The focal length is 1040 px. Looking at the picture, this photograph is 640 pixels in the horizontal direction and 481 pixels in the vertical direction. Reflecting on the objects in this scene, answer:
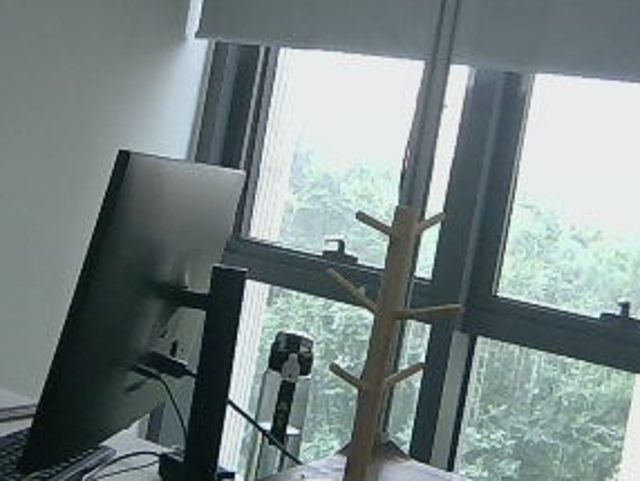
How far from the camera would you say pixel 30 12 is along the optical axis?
243.7 centimetres

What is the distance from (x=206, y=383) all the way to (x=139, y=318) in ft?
0.41

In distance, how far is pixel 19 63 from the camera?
7.980 feet

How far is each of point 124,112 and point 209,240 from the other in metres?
1.59

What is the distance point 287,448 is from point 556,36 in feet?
4.96

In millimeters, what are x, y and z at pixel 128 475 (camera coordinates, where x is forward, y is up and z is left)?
(1448, -321, 262)

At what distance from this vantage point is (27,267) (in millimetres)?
2598

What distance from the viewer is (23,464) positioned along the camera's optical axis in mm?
983

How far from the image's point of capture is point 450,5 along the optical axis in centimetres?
139.5

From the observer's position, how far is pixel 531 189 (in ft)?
9.31

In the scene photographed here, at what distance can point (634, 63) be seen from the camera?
8.121 feet

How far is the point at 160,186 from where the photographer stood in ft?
3.54

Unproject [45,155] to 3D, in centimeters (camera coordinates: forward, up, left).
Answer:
(257.9, 21.3, 68.5)

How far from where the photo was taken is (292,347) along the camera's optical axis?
4.662ft

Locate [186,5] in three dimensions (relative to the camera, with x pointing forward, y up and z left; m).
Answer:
(2.990, 0.686, 0.388)
